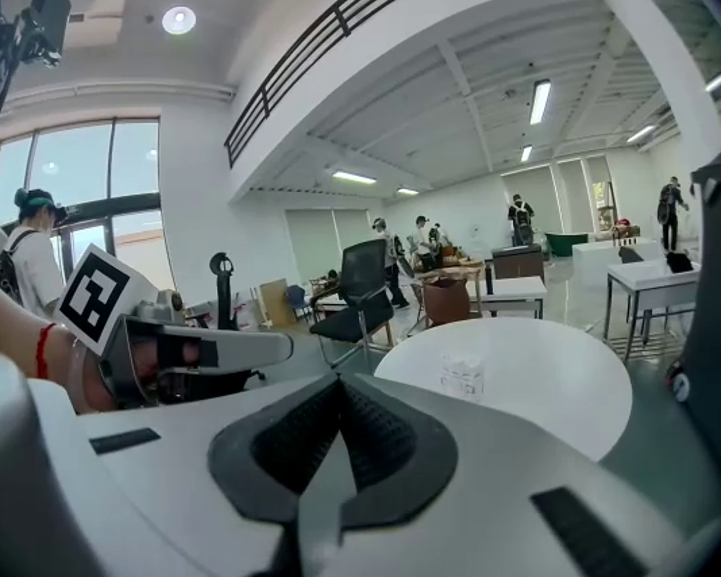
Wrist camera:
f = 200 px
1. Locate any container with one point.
(462, 374)
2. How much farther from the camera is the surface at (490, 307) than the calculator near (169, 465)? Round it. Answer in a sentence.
I don't see the calculator anywhere in the frame.
